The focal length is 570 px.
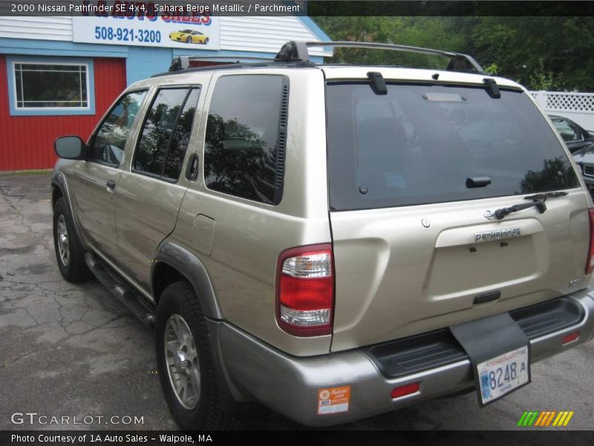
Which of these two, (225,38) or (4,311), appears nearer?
(4,311)

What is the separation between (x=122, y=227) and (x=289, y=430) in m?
1.70

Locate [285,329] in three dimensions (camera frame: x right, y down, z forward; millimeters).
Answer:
(-46, 422, 2256)

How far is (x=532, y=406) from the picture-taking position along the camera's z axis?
346cm

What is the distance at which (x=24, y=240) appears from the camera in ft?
23.3

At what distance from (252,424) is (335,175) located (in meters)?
1.55

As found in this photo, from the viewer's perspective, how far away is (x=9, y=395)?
3420 mm

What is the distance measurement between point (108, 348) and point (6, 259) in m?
2.88

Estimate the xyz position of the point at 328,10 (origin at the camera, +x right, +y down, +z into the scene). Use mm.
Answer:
(1652, -11098, 29828)

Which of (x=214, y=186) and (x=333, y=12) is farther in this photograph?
(x=333, y=12)

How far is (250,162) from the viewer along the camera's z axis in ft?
8.47

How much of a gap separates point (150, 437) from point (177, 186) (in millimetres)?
1351

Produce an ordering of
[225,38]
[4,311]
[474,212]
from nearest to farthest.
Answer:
[474,212], [4,311], [225,38]

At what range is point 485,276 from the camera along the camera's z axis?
2604 millimetres

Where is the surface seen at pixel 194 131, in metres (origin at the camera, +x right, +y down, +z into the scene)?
(-0.55, -0.49, 3.06)

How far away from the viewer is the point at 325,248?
2.21m

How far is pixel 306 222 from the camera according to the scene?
221 centimetres

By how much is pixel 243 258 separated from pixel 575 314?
1804 mm

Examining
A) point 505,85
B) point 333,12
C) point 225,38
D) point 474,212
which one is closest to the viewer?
point 474,212

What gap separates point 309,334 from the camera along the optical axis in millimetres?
2230

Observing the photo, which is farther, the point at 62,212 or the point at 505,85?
the point at 62,212

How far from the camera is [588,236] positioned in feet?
9.96

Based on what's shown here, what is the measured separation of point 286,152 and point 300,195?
22 cm
